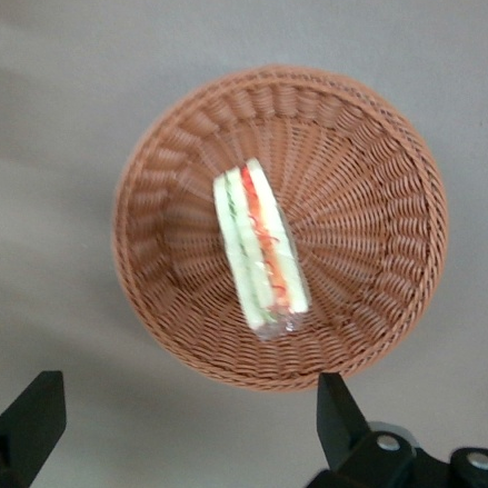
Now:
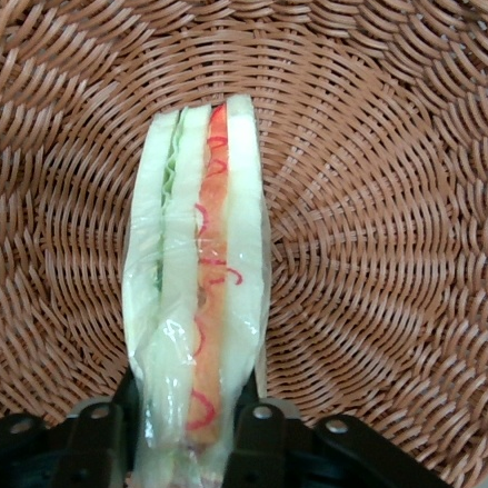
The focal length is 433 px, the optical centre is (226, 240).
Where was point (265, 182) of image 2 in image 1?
[276, 197]
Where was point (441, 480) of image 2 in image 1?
on the gripper
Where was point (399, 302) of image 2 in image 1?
[362, 237]
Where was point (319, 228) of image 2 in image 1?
[309, 210]
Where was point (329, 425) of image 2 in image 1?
on the gripper
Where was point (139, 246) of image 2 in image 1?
[230, 240]
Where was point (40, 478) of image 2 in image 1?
on the gripper
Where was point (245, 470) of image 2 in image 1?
on the gripper
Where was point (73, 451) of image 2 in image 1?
on the gripper
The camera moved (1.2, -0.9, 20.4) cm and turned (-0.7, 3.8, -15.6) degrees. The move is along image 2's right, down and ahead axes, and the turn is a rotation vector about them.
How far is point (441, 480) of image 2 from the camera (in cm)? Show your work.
Match in image 1: it moves with the camera, so can't triangulate
Depth ≈ 9.0 cm
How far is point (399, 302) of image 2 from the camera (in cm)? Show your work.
Match in image 1: (362, 237)
Lens distortion: small
Without the rotation = (362, 237) rotated by (0.7, -3.8, 15.6) degrees = (328, 264)
Disparity in x = 328 - 399 = -71 px
Pixels from centre = 328 - 226 = 102 px
Depth = (focal length * move right - pixels from centre * move ahead) / disparity = (433 * 1.2 - 102 * 20.4) / (-71) = (519.6 - 2080.8) / (-71) = -1561.2 / (-71) = 22.0 cm
